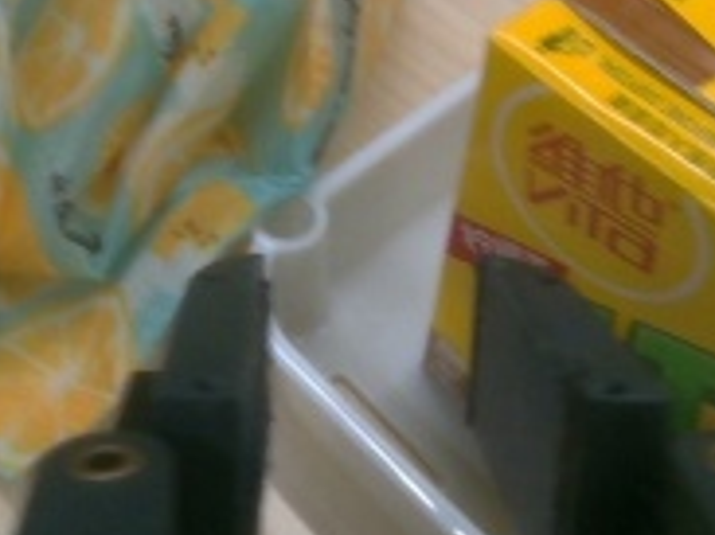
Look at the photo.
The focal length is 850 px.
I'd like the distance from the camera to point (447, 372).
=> 19.3 cm
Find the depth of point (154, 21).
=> 18.7 cm
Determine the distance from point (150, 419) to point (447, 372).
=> 12.5 cm
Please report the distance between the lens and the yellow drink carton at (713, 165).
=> 10.4 cm
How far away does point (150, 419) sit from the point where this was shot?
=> 7.4 cm
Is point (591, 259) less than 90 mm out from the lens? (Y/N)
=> N
